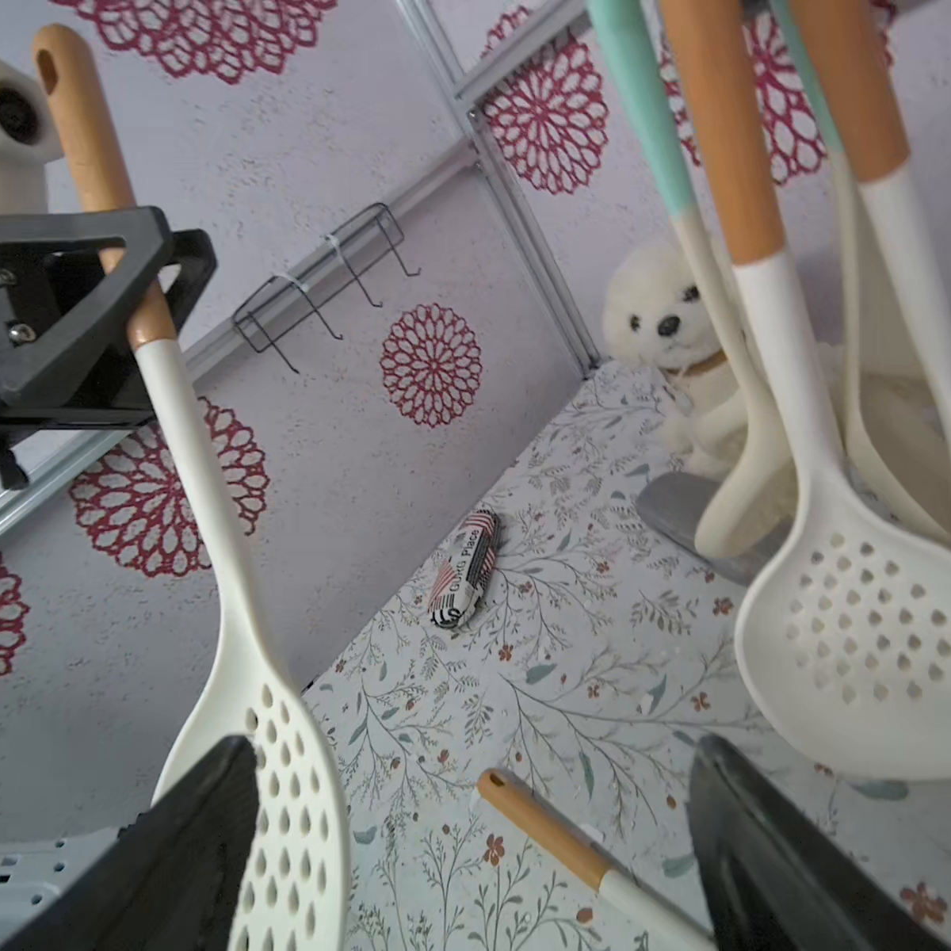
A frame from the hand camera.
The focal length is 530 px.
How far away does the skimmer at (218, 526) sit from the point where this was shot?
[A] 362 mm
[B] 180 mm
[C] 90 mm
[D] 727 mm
B

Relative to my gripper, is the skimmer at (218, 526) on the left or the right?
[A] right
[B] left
B

